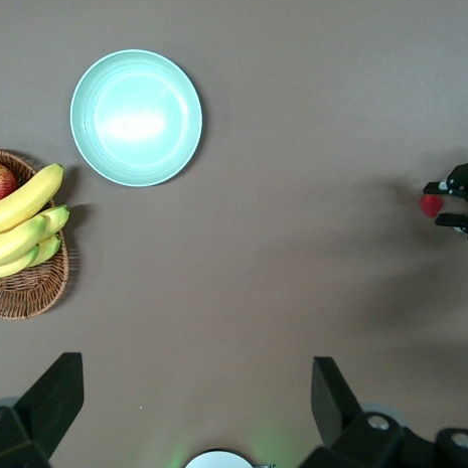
From the viewpoint of this photo, the plate at (135, 111) is 59.8 centimeters away.
The width across the plate at (135, 111) works out to 19.7 centimeters.
The distance from the camera to the brown wicker basket comes out to 65.8 centimeters.
